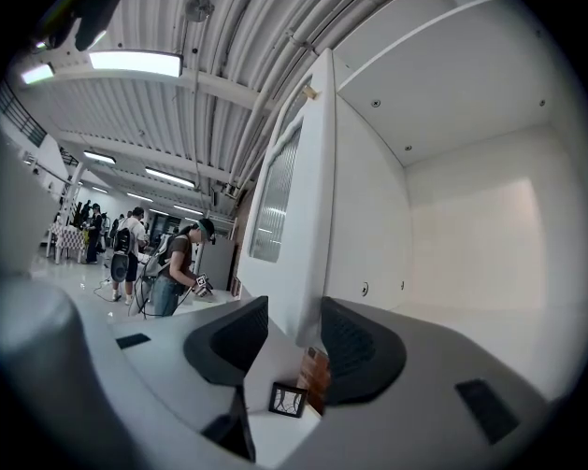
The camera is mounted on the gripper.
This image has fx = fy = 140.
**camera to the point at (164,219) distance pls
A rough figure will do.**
I'd estimate 369 cm.

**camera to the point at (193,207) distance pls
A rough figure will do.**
I'd estimate 366 cm.

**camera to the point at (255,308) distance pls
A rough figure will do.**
I'd estimate 8 cm.

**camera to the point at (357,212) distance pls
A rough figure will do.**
I'd estimate 14 cm.

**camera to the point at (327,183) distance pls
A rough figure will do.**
I'd estimate 13 cm.

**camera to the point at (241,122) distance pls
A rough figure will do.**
I'd estimate 150 cm.

